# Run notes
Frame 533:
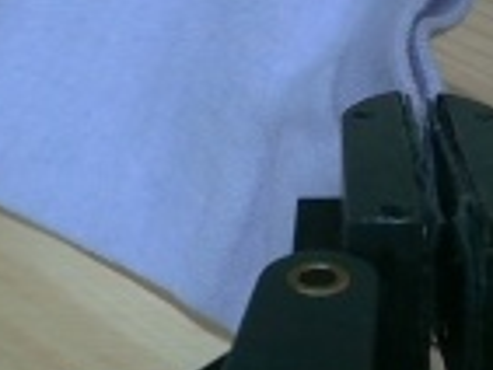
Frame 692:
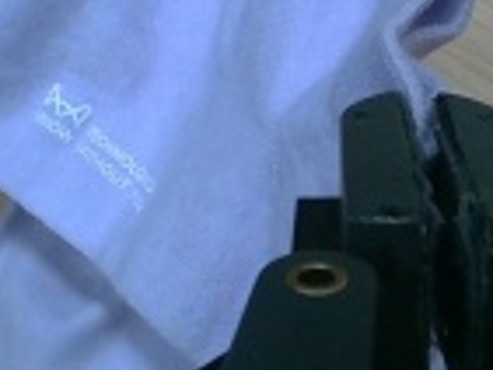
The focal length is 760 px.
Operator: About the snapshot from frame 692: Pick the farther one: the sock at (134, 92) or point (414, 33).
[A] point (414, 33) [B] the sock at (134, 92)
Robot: [B]
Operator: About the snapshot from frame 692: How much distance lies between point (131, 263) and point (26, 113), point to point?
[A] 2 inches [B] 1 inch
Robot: [A]
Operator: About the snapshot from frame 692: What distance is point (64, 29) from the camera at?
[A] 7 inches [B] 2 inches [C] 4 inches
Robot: [A]
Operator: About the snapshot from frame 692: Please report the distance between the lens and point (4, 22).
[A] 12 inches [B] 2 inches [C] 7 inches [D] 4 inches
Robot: [C]
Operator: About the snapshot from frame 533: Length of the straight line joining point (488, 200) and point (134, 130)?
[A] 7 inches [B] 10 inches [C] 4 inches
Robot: [C]
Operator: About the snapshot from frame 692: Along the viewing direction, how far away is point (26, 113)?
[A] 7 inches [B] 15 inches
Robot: [A]
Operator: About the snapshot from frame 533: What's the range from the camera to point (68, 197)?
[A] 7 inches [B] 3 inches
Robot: [A]
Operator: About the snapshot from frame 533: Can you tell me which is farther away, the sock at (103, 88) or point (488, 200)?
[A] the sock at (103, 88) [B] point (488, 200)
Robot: [A]
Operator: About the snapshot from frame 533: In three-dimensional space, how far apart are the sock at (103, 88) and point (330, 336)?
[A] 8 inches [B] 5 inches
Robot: [B]
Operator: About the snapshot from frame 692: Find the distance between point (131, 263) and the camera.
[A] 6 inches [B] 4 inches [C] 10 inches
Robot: [A]
